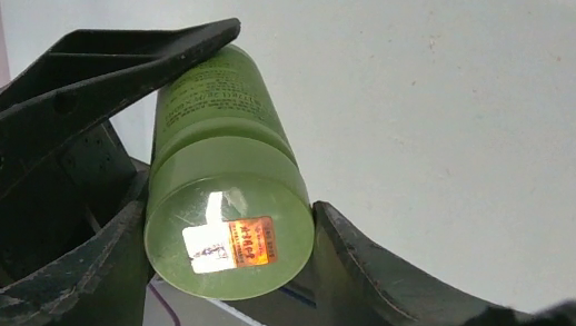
The distance from the camera to the spot at pixel (169,213) comes out to 126 mm.
From the viewpoint of this photo, the spot at pixel (57,7) is 518 mm away.
The depth of the spot at pixel (517,289) is 370 mm.
